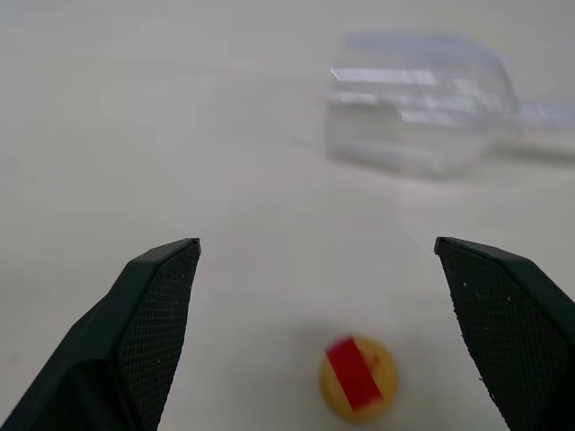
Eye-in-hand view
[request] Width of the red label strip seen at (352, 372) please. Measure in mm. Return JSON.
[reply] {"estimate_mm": 12}
